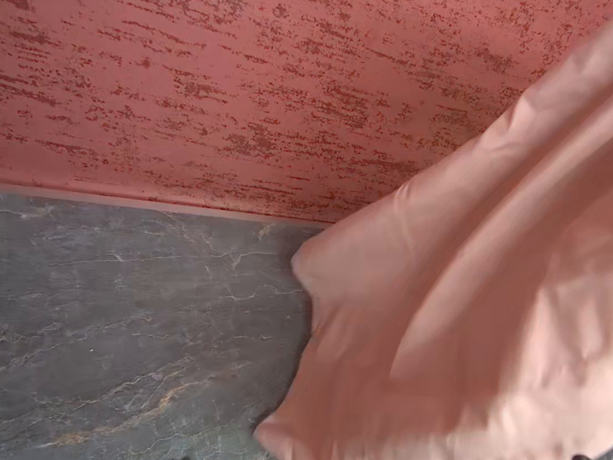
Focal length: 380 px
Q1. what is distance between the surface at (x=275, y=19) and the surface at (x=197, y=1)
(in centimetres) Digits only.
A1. 8.4

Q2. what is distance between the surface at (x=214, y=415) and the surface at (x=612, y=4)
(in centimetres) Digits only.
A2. 73.9

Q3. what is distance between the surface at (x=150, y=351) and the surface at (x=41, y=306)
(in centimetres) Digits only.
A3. 11.9

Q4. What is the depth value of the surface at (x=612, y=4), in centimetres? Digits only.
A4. 50.5

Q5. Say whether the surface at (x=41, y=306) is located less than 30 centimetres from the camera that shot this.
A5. No.

